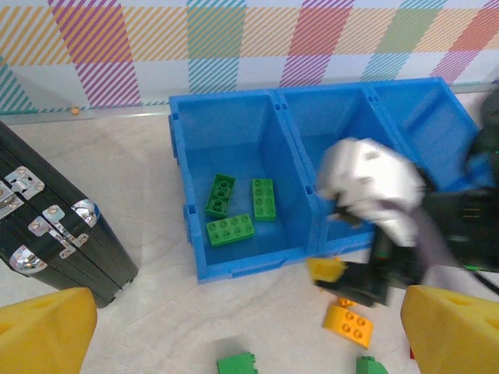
**Question:** Sliding the green lego seen at (235,229) straight sideways in the image until it meets the yellow lego seen at (341,321), which direction would it travel: right or left?
**Answer:** Right

**Question:** Seen from the camera, in which direction would pushing the green lego seen at (235,229) sideways first bring it nearer to the yellow lego seen at (341,321): right or left?
**Answer:** Right

